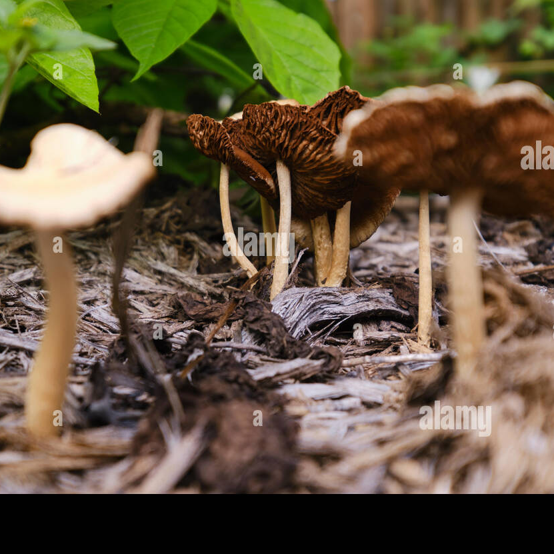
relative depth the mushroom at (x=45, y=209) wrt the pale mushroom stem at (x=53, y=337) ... -24 mm
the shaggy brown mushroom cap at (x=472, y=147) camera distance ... 172 mm
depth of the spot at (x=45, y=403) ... 162 mm
